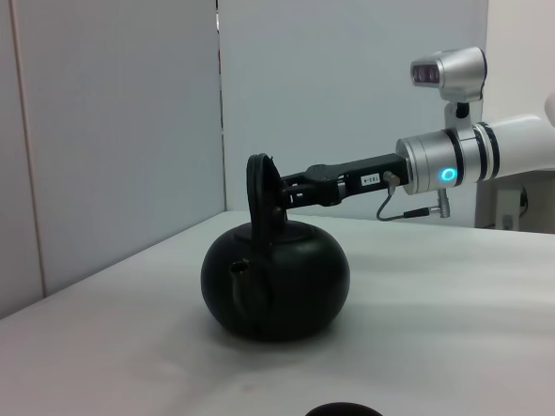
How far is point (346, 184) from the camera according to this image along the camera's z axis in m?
0.515

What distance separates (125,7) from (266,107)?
0.278 m

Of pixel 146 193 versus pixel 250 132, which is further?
pixel 250 132

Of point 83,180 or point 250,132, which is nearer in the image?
point 83,180

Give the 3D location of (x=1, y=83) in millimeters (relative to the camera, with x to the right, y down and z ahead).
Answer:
(-257, -117, 537)

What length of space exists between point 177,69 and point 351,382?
1.752ft

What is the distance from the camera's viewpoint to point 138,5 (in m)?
0.713

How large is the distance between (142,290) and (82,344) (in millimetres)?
124

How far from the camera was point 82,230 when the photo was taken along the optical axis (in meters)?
0.649

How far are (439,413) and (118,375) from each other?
23.7cm

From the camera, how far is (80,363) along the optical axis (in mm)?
463

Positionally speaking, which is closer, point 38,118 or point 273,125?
point 38,118

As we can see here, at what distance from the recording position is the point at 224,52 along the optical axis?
0.902 meters

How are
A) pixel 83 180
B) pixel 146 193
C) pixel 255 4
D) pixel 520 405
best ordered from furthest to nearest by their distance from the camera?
1. pixel 255 4
2. pixel 146 193
3. pixel 83 180
4. pixel 520 405

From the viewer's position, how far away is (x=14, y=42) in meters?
0.547

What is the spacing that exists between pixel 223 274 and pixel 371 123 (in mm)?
460

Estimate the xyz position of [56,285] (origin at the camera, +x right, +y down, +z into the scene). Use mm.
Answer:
(-238, 84, 620)

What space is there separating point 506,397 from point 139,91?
1.777 ft

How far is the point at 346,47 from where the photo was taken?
0.832 m

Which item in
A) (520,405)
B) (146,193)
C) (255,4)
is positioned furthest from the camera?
(255,4)

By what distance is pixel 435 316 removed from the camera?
0.531 m

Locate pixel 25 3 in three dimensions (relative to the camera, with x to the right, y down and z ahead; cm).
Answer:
(-24.3, -19.8, 55.6)

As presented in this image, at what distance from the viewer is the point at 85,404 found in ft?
1.329
